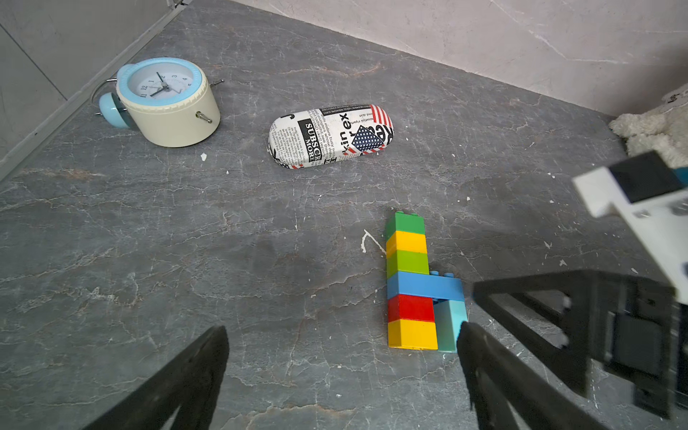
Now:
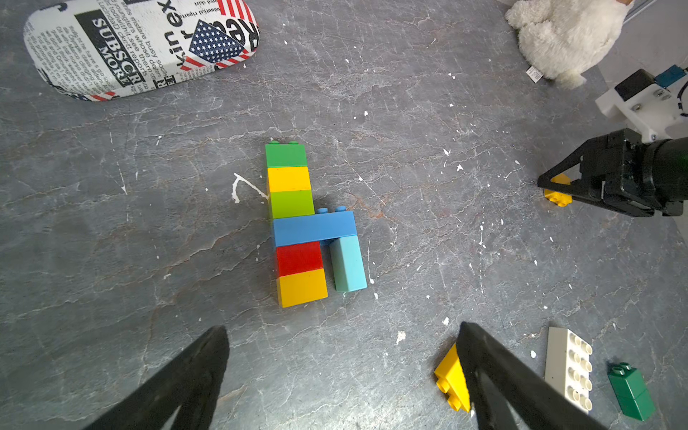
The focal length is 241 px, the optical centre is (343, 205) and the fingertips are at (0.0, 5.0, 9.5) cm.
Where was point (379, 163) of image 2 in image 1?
[479, 243]
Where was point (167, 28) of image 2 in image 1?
[342, 130]
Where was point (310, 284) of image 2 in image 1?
[423, 333]
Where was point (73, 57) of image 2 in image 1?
[292, 144]
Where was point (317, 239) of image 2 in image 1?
[430, 295]
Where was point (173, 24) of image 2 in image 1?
[346, 128]
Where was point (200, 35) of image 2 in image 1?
[359, 134]
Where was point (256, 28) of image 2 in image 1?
[392, 130]
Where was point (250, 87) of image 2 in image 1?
[380, 169]
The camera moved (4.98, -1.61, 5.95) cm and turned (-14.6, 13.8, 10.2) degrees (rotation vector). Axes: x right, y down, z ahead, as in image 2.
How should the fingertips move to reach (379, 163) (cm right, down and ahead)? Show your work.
Same point in image 1: (479, 243)
Lens distortion: small
Without the rotation = (479, 243) rotated by (14.6, -13.8, -10.2) degrees = (410, 163)
Disparity in x = 410 - 379 = 31 px
Pixels from centre = 410 - 343 = 67 px
Depth = (focal length * move right - pixels from centre * move ahead) / disparity = (241 * 4.98 - 67 * 5.95) / 31 = (1200.18 - 398.65) / 31 = 801.53 / 31 = 25.9 cm
Right of the camera ≈ 3.9 cm
Down from the camera ≈ -4.2 cm
From the fingertips = (right, down, depth) - fingertips = (3.9, -4.2, 25.9) - (0.0, 5.0, 9.5) = (3.9, -9.2, 16.4) cm
Would closing now pinch that exact spot? no
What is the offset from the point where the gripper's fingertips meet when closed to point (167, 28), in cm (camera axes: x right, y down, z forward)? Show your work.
Same point in image 1: (342, 130)
Lens distortion: small
Without the rotation = (342, 130) rotated by (14.6, -13.8, -10.2) degrees = (257, 58)
Disparity in x = 257 - 167 = 90 px
Pixels from centre = 257 - 343 = -86 px
Depth = (focal length * move right - pixels from centre * move ahead) / disparity = (241 * 4.98 - (-86) * 5.95) / 90 = (1200.18 - (-511.7)) / 90 = 1711.88 / 90 = 19.0 cm
Right of the camera ≈ -13.9 cm
Down from the camera ≈ -13.1 cm
From the fingertips = (right, down, depth) - fingertips = (-13.9, -13.1, 19.0) - (0.0, 5.0, 9.5) = (-13.9, -18.1, 9.5) cm
Would closing now pinch that exact spot? no
